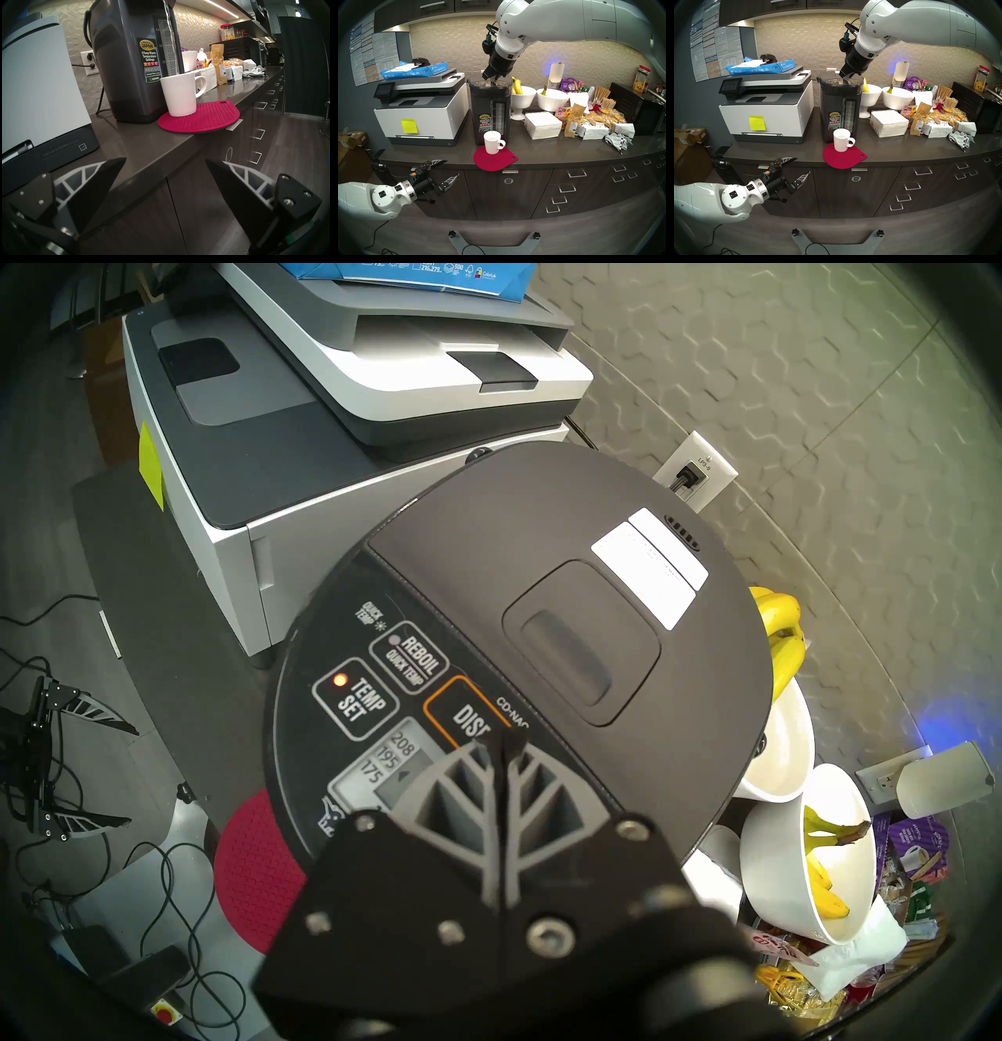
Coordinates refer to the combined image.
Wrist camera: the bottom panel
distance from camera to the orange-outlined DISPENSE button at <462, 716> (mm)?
120

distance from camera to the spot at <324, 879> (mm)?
61

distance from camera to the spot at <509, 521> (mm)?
165

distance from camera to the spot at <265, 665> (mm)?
405

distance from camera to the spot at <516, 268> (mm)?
284

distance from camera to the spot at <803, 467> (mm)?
359

